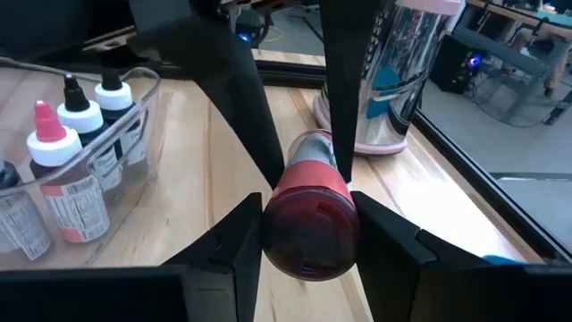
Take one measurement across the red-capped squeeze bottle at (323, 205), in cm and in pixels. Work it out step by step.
Actual size ≈ 2.8 cm
Edge pixels: (267, 205), (354, 205)
Apparent size = 354 - 267 = 87 px
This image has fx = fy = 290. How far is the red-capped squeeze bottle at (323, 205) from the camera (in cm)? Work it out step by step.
Depth = focal length · actual size / apparent size = 290 · 2.8 / 87 = 9.3 cm
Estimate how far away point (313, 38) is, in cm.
352.6
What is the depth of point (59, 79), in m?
0.422
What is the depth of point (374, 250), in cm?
7.9
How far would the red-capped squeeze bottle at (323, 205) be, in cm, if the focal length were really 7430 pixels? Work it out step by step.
Depth = focal length · actual size / apparent size = 7430 · 2.8 / 87 = 239.1 cm
